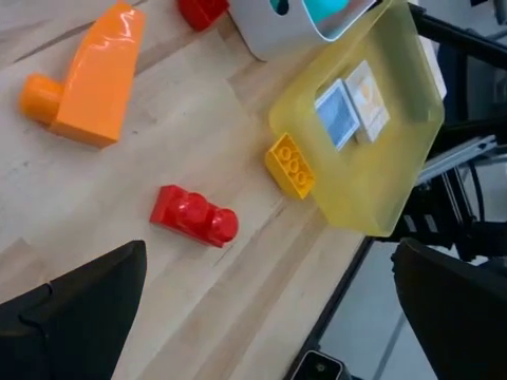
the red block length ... 0.068 m.
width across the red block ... 0.034 m.
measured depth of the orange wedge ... 0.212 m.
